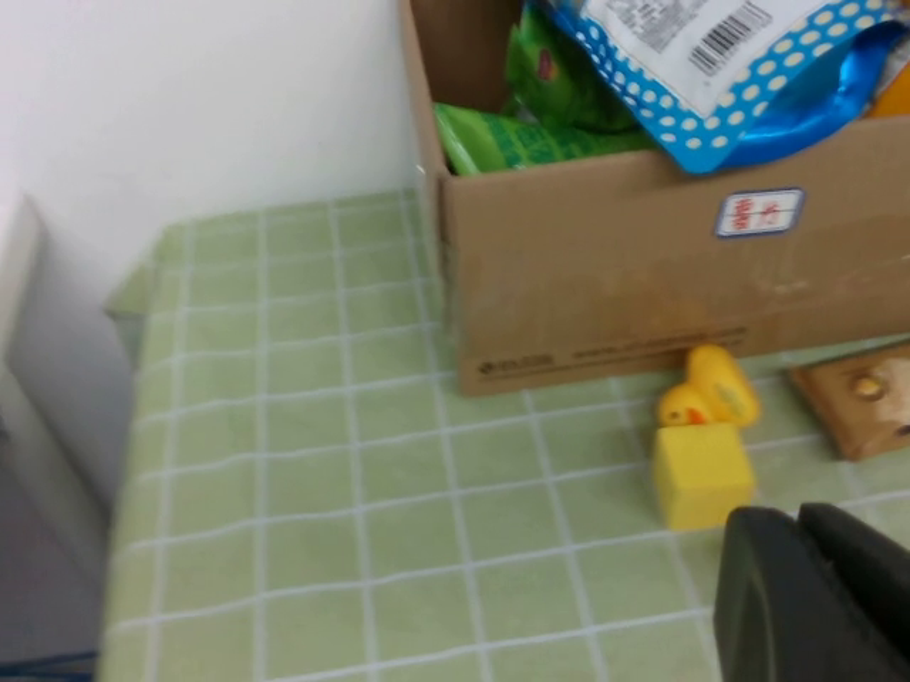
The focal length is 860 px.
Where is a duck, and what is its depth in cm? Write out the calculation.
Position in the image: (715, 394)
Opposite edges: (708, 422), (710, 344)
Size in pixels = √((710 − 708)² + (422 − 344)²) = 78 px
Real size ≈ 4.4 cm
Distance from the camera = focal length × real size / size in pixels = 860 × 4.4 / 78 = 48.5 cm
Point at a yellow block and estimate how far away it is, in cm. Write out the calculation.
Position in the image: (703, 469)
Opposite edges: (696, 424), (711, 526)
Size in pixels = √((711 − 696)² + (526 − 424)²) = 103 px
Real size ≈ 5.1 cm
Distance from the camera = focal length × real size / size in pixels = 860 × 5.1 / 103 = 42.6 cm
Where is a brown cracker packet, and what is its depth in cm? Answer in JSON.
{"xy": [858, 394], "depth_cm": 45.6}
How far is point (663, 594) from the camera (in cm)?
41.2
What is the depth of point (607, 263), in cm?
42.7
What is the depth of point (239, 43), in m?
0.576
